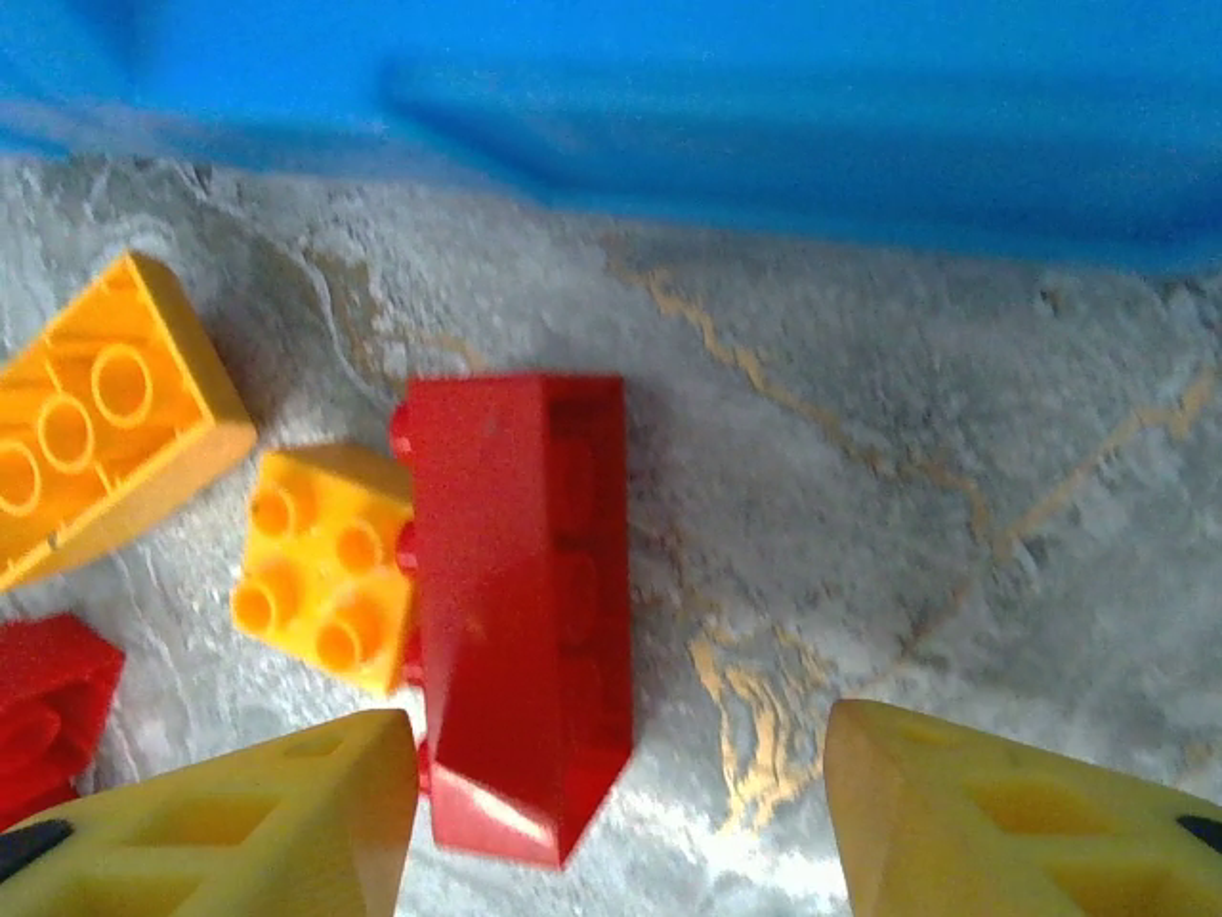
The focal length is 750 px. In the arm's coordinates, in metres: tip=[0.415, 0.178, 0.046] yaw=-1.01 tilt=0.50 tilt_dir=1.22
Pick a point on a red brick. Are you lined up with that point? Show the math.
Red brick: pixel (518, 595)
Where the gripper would land: (676, 670)
Offset right in the image ≈ -0.012 m
Offset up in the image ≈ 0.019 m
Image right, in the arm's axes = (cos(yaw), sin(yaw)) = (cos(-1.01), sin(-1.01)) = (0.532, -0.847)
Image up, in the arm's axes = (-sin(yaw), cos(yaw)) = (0.847, 0.532)
Move = offset right × image right + offset up × image up = -0.012 × (0.532, -0.847) + 0.019 × (0.847, 0.532) = (0.010, 0.020) m
Target = tip + move = (0.415, 0.178) + (0.010, 0.020) = (0.425, 0.198) m
Distance to move = √(0.010² + 0.020²) = 0.022 m
Lined up (within 0.02 m)? 0.022 ≥ 0.02, so no
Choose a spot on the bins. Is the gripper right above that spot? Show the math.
Bins: pixel (764, 115)
Where the gripper would land: (676, 670)
Offset right in the image ≈ 0.022 m
Offset up in the image ≈ 0.063 m
Image right, in the arm's axes = (cos(yaw), sin(yaw)) = (cos(-1.01), sin(-1.01)) = (0.532, -0.847)
Image up, in the arm's axes = (-sin(yaw), cos(yaw)) = (0.847, 0.532)
Move = offset right × image right + offset up × image up = 0.022 × (0.532, -0.847) + 0.063 × (0.847, 0.532) = (0.065, 0.015) m
Target = tip + move = (0.415, 0.178) + (0.065, 0.015) = (0.480, 0.193) m
Distance to move = √(0.065² + 0.015²) = 0.067 m
Lined up (within 0.02 m)? 0.067 ≥ 0.02, so no
